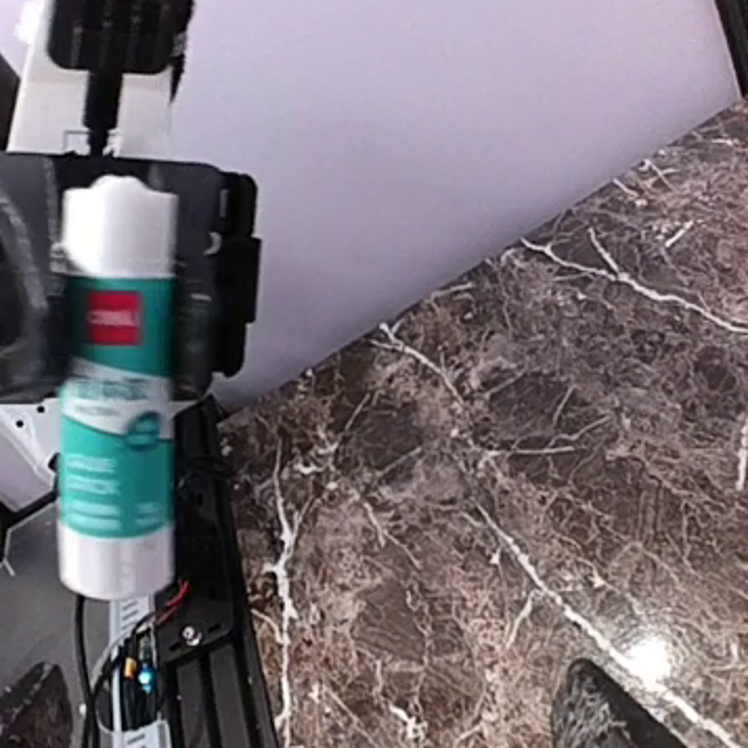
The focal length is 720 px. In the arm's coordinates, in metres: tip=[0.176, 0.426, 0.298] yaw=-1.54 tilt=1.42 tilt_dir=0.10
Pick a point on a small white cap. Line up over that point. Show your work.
Small white cap: at (116, 221)
Spot straight below the gripper: below the picture
Gap right in the picture ~ -0.013 m
Gap up in the picture ~ 0.069 m
Picture right, in the arm's axes = (cos(yaw), sin(yaw)) = (cos(-1.54), sin(-1.54)) = (0.031, -1.000)
Picture up, in the arm's axes = (-sin(yaw), cos(yaw)) = (1.000, 0.031)
Move = gap right * picture right + gap up * picture up = -0.013 * (0.031, -1.000) + 0.069 * (1.000, 0.031) = (0.069, 0.015) m
Goal = tip + move = (0.176, 0.426) + (0.069, 0.015) = (0.245, 0.441) m
Length of the move = sqrt(0.069**2 + 0.015**2) = 0.071 m
Lined up already (within 0.02 m)? 0.071 >= 0.02, so no
